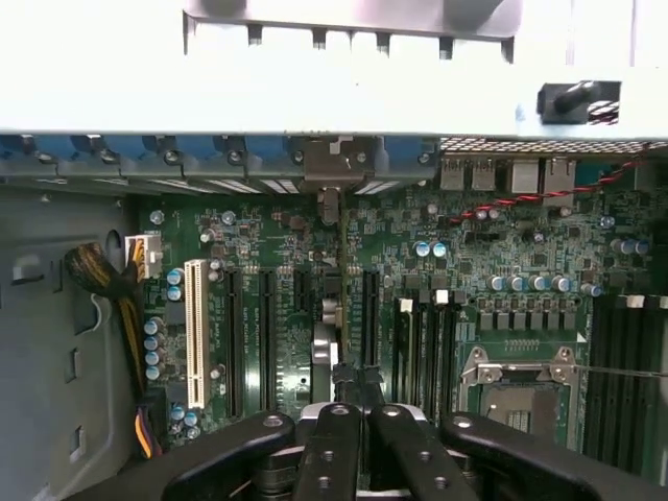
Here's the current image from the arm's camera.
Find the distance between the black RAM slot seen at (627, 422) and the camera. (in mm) 260
